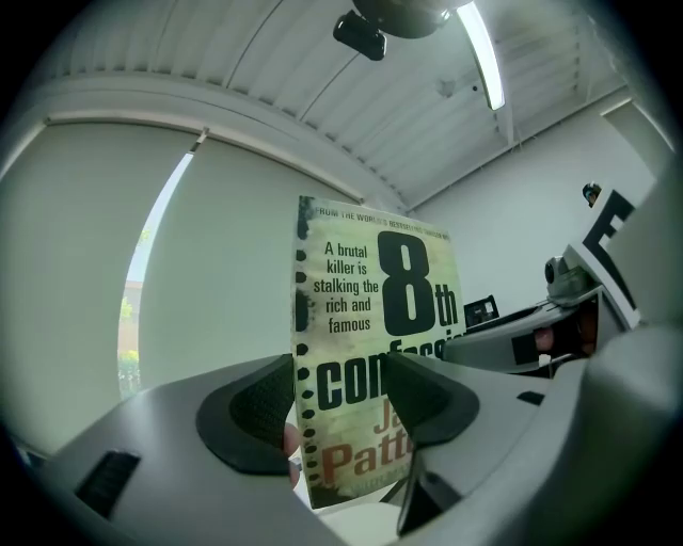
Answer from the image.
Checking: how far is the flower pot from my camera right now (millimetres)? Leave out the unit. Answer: not in view
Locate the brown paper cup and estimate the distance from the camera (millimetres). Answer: not in view
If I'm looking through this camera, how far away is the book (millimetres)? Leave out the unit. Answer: 102
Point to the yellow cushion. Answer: not found
